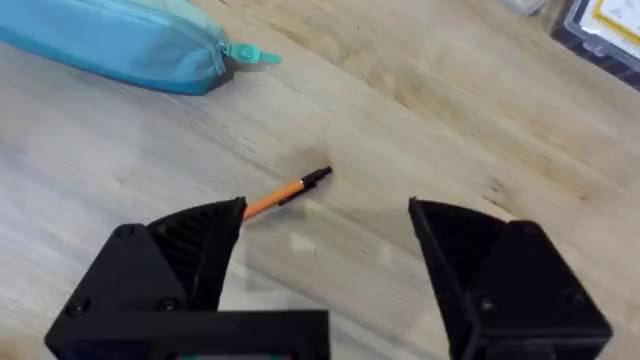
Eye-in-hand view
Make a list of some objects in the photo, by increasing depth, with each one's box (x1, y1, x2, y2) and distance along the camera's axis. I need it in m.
- blue pencil case: [0, 0, 280, 94], 0.305 m
- orange pen: [243, 167, 332, 220], 0.365 m
- black plastic case: [551, 0, 640, 91], 0.396 m

